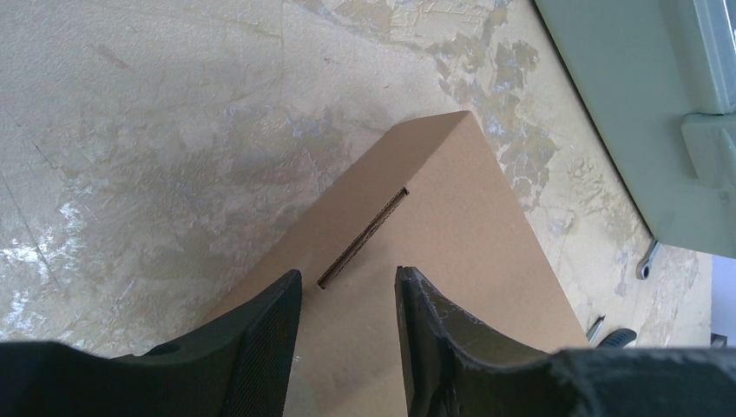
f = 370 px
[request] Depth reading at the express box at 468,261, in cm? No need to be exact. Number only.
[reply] 20
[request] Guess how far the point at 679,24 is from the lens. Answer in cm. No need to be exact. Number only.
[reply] 26
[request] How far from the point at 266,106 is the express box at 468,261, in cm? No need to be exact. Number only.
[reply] 13
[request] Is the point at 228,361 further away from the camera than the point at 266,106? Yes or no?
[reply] no
